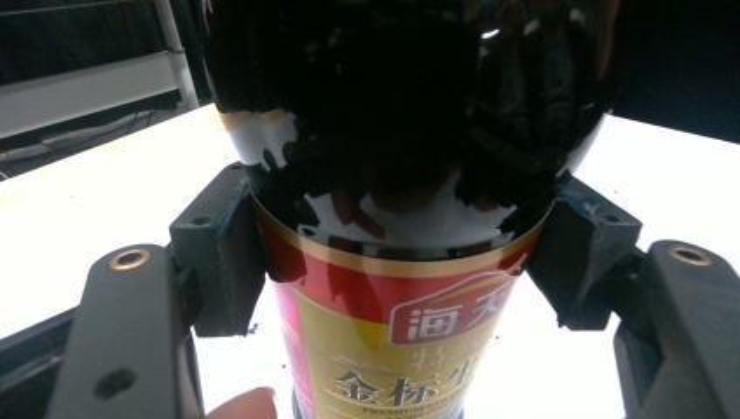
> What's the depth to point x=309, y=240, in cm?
Roughly 7.2 centimeters.
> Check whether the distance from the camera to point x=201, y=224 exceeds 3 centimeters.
yes
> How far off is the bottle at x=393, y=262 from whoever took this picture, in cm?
It's roughly 7.1 centimeters from the lens.
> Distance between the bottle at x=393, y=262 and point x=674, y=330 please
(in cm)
4.6 centimeters
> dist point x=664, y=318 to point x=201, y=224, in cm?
Roughly 8.6 centimeters.
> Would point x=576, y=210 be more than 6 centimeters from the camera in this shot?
yes
